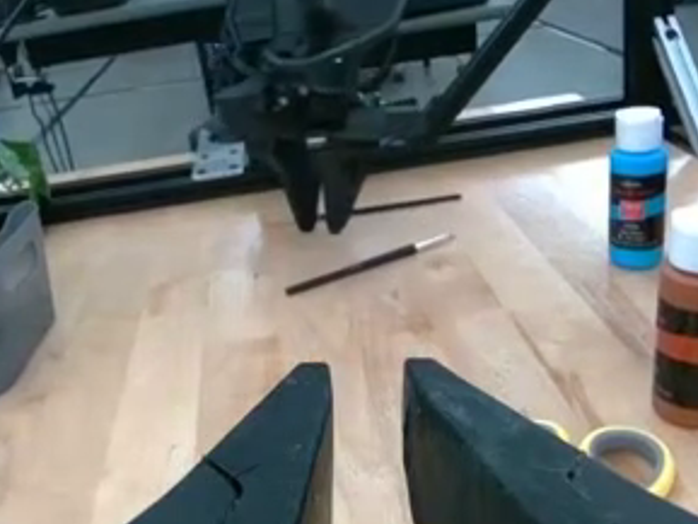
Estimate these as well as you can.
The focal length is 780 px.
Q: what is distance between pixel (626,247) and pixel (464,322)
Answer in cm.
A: 12.2 centimeters
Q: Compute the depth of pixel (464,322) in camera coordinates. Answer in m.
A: 0.481 meters
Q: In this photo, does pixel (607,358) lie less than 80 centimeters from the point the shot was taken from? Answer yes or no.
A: yes
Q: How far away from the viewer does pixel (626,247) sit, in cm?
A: 51.4 centimeters
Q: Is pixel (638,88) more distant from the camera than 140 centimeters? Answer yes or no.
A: no
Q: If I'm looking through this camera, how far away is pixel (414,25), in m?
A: 1.149 meters
